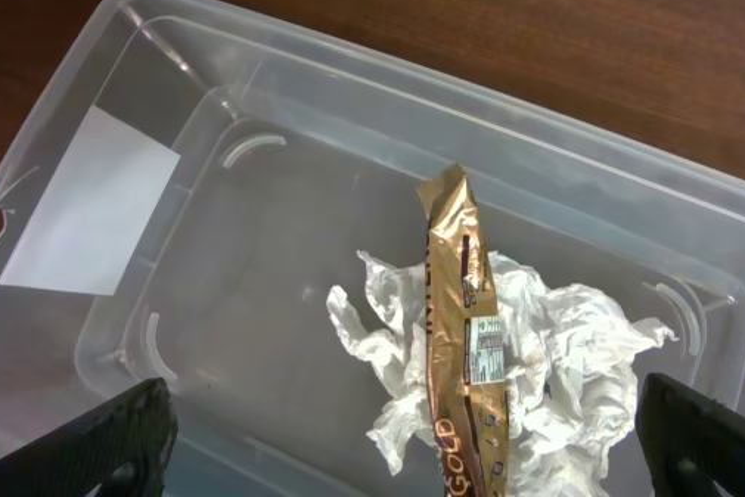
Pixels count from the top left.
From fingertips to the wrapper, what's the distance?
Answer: 12 centimeters.
